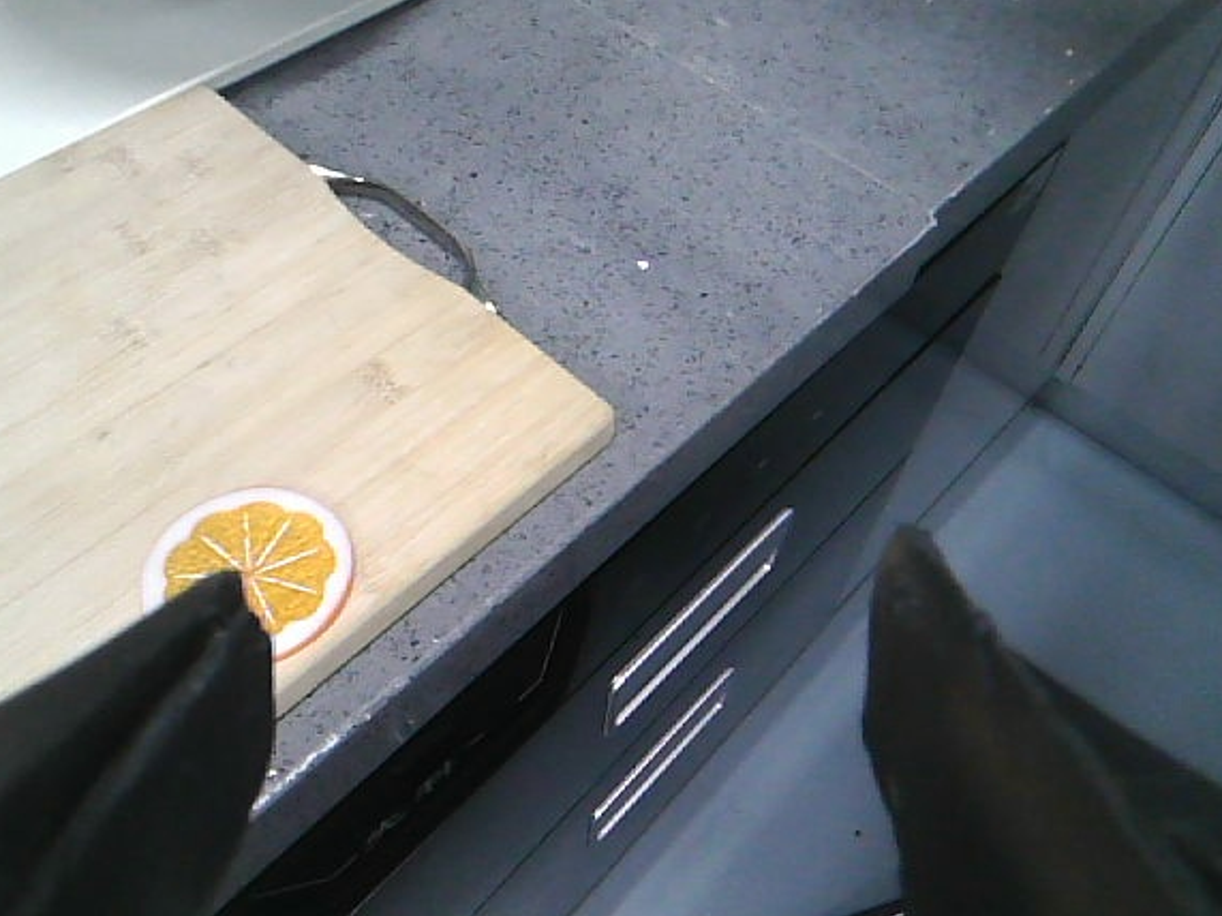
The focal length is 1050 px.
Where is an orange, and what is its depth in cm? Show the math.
Position in the image: (287, 546)
Opposite edges: (168, 529), (346, 598)
Span in pixels = √((346 - 168)² + (598 - 529)²) = 191 px
Physical span ≈ 6.0 cm
Distance = focal length × physical span / span in pixels = 1050 × 6.0 / 191 = 33.0 cm
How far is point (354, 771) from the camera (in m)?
0.319
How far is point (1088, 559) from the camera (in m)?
1.342
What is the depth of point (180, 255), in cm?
38.9
